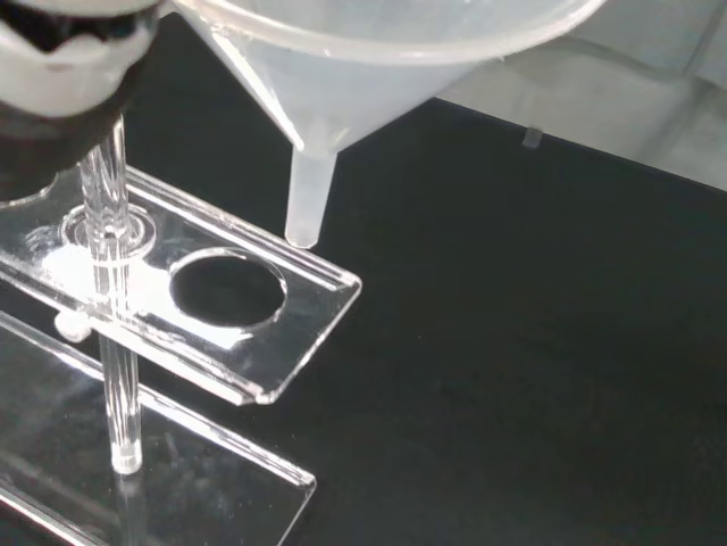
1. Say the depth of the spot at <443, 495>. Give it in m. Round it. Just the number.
0.43
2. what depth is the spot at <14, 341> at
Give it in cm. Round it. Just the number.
45
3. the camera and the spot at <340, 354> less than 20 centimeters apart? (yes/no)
No
